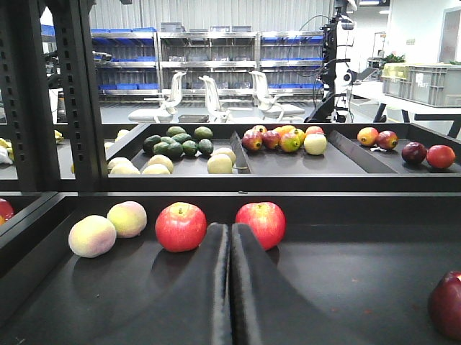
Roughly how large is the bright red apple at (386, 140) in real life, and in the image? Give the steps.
Physical span ≈ 7.4 cm
Endpoints: (383, 148), (392, 130)
Span in the image = √((392 − 383)² + (148 − 130)²) = 20 px
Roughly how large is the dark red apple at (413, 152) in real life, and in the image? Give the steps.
Physical span ≈ 7.5 cm
Endpoints: (407, 162), (420, 143)
Span in the image = √((420 − 407)² + (162 − 143)²) = 23 px
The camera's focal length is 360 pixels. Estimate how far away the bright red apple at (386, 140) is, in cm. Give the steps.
Distance from the camera = focal length × physical span ÷ span in the image = 360 × 7.4 ÷ 20 = 133.2 cm
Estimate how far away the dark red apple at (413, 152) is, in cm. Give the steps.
Distance from the camera = focal length × physical span ÷ span in the image = 360 × 7.5 ÷ 23 = 117.4 cm
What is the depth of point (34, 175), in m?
0.826
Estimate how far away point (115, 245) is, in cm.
72.2
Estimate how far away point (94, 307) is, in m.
0.548
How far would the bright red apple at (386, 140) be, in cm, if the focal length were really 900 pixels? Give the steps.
Distance from the camera = focal length × physical span ÷ span in the image = 900 × 7.4 ÷ 20 = 333.0 cm
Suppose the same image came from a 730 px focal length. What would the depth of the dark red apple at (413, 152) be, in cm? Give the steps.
Distance from the camera = focal length × physical span ÷ span in the image = 730 × 7.5 ÷ 23 = 238.0 cm
